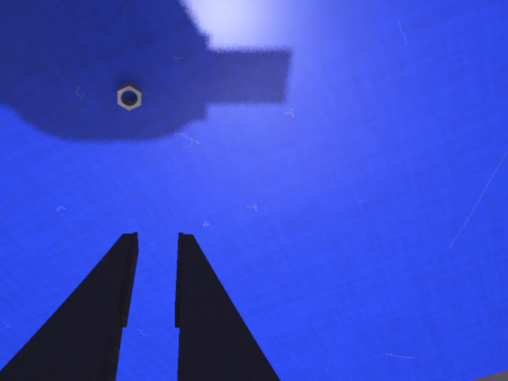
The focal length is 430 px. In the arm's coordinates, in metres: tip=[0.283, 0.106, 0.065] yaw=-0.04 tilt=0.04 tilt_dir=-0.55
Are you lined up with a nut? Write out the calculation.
Nut: pixel (129, 103)
Spot straight below the gripper: (164, 139)
Error right in the picture ≈ -0.014 m
Error up in the picture ≈ 0.019 m
Picture right, in the arm's axes = (cos(yaw), sin(yaw)) = (cos(-0.04), sin(-0.04)) = (0.999, -0.040)
Picture up, in the arm's axes = (-sin(yaw), cos(yaw)) = (0.040, 0.999)
Move = error right · picture right + error up · picture up = -0.014 · (0.999, -0.040) + 0.019 · (0.040, 0.999) = (-0.013, 0.020) m
Goal = tip + move = (0.283, 0.106) + (-0.013, 0.020) = (0.270, 0.126) m
Distance to move = √((-0.013)² + 0.020²) = 0.024 m
Lined up (within 0.02 m)? 0.024 ≥ 0.02, so no
